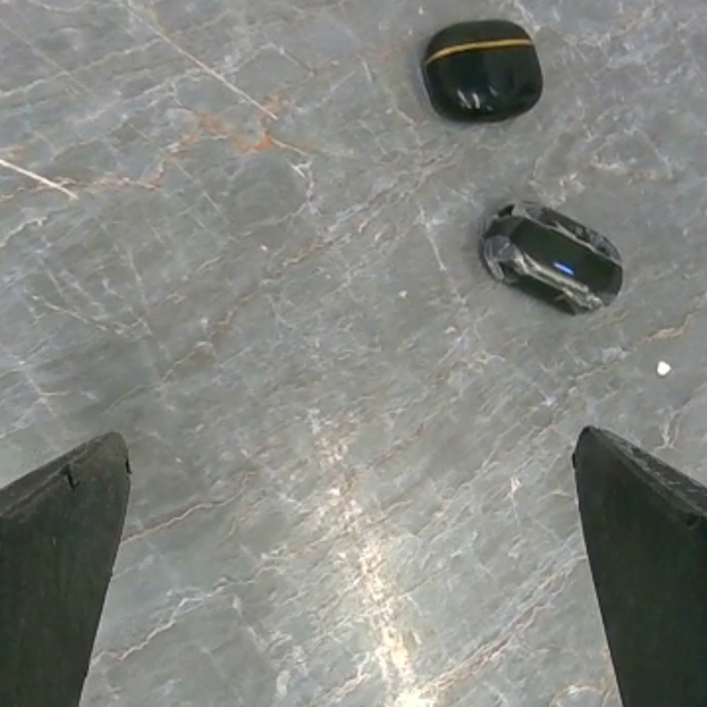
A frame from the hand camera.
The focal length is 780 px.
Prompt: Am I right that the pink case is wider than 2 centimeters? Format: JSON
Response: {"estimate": null}

